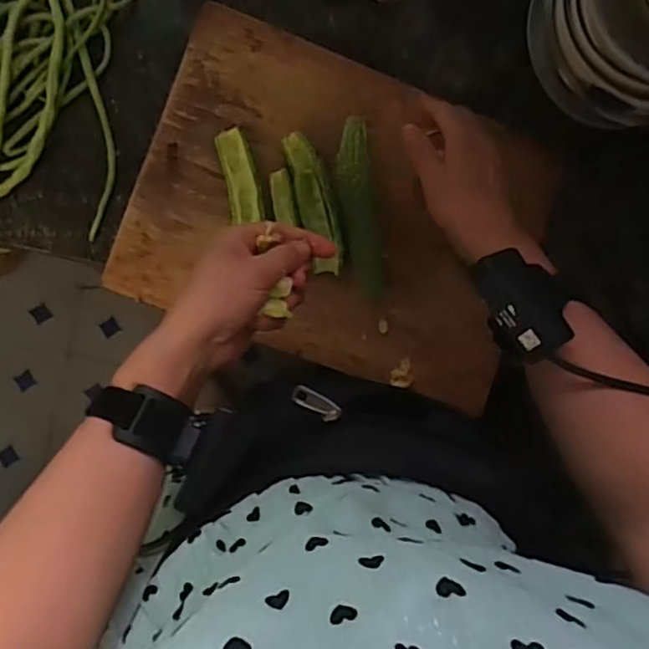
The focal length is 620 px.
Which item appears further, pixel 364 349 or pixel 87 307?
pixel 87 307

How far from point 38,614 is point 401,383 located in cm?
35.8

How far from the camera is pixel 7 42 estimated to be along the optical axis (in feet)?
1.747

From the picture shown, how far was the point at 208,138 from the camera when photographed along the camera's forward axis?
561 mm

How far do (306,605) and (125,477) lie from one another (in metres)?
0.155

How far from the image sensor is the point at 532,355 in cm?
38.3

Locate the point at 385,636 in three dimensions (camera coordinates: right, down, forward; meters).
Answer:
(0.021, 0.108, 0.215)

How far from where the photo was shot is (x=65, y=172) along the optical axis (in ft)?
1.853

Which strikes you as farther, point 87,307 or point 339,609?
point 87,307

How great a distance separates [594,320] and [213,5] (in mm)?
426

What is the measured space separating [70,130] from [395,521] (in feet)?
1.475

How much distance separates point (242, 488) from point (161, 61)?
0.405 meters

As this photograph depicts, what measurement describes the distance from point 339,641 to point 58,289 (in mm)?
1181

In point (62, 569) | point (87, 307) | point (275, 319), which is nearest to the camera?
point (62, 569)

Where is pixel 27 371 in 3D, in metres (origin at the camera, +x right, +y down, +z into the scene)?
(-0.593, 0.094, 1.240)

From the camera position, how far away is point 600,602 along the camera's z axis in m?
0.249

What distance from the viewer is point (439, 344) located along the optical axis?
0.597m

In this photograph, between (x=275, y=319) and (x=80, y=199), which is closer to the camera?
(x=275, y=319)

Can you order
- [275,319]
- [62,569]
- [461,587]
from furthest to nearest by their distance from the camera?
[275,319] > [62,569] > [461,587]

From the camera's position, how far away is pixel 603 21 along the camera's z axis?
49.5 cm

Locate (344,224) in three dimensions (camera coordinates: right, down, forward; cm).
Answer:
(1.8, -9.0, 55.9)

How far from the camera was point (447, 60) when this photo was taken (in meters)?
0.606

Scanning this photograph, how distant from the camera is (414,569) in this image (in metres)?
0.241
